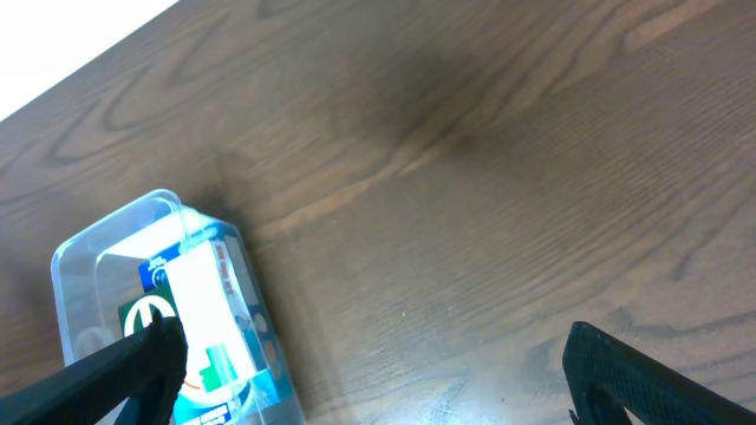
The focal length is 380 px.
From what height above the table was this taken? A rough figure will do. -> 341 millimeters
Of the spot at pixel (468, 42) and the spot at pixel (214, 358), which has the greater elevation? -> the spot at pixel (214, 358)
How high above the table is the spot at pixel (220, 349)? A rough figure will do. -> 61 millimeters
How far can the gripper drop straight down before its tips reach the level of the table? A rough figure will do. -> 245 millimeters
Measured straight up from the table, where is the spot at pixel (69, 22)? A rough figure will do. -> 48 millimeters
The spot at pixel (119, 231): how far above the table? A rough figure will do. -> 84 millimeters
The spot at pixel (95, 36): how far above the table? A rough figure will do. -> 19 millimeters
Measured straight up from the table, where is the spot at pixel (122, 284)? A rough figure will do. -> 47 millimeters
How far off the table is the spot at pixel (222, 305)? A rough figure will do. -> 59 millimeters
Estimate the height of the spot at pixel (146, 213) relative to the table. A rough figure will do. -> 90 millimeters
